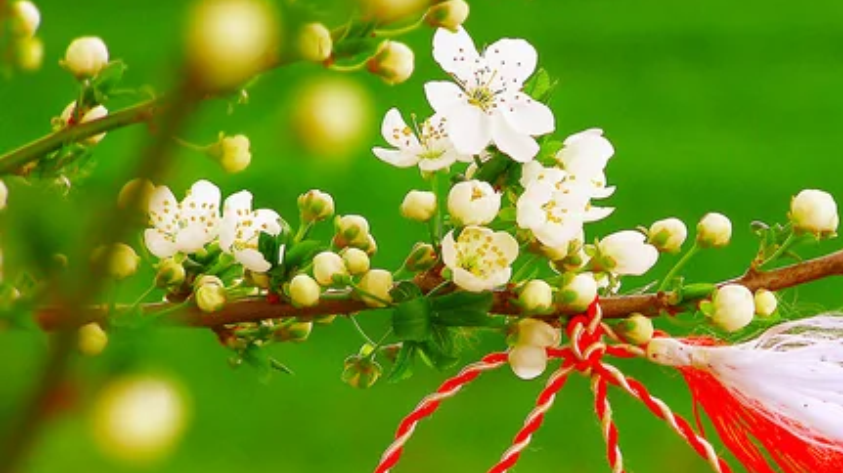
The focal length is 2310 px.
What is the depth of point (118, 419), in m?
0.214
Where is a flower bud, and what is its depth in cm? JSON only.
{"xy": [229, 36], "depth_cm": 20.3}
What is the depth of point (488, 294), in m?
0.334
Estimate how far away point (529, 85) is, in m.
0.363
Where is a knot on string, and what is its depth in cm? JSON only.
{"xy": [599, 376], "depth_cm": 35.1}
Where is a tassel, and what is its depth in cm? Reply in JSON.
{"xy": [808, 411], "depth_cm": 35.0}
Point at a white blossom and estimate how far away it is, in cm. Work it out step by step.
Pixel: (488, 94)
Opposite edges: (439, 30), (532, 157)
Size in the image = sqrt((532 - 439)^2 + (157 - 30)^2) = 157 px
Actual size ≈ 2.4 cm
Distance = focal length * actual size / size in the image = 2310 * 2.4 / 157 = 35.3 cm
